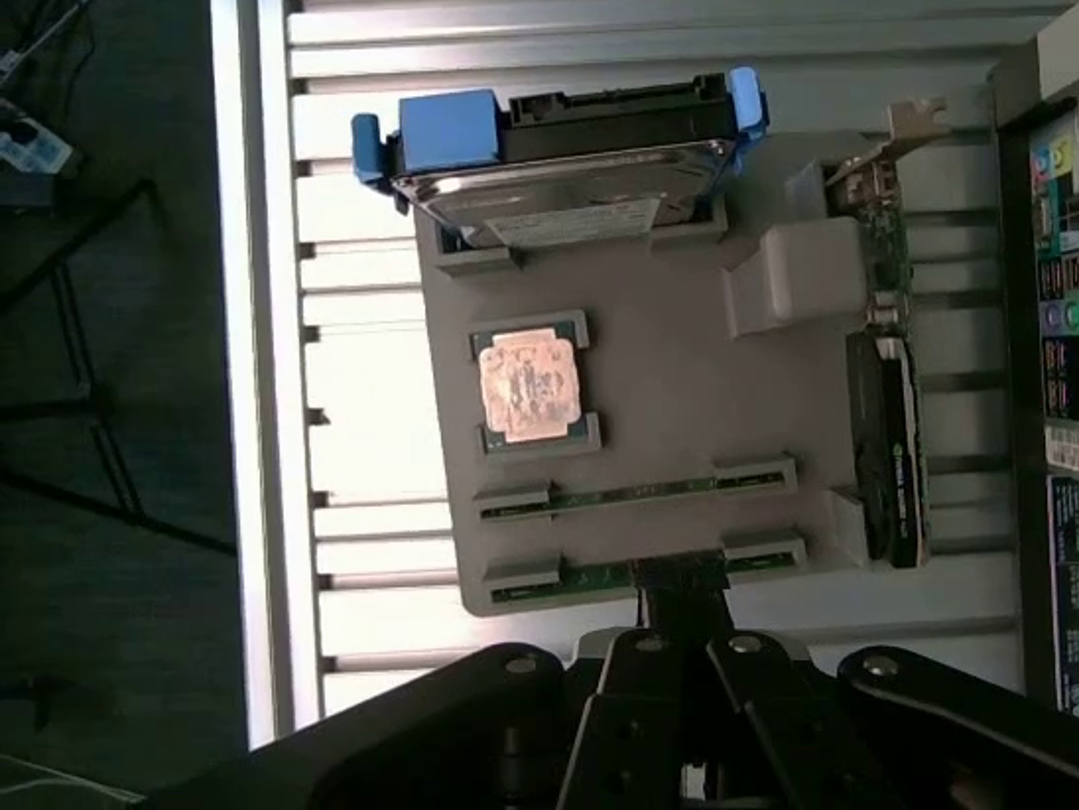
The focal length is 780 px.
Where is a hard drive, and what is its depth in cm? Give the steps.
Location: (548, 170)
Endpoints: (362, 181), (743, 150)
Apparent size = √((743 − 362)² + (181 − 150)²) = 382 px
Physical size ≈ 11.1 cm
Depth = focal length × physical size ÷ apparent size = 780 × 11.1 ÷ 382 = 22.7 cm
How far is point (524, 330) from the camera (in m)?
0.352
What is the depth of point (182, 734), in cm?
119.9
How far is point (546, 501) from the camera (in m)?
0.341
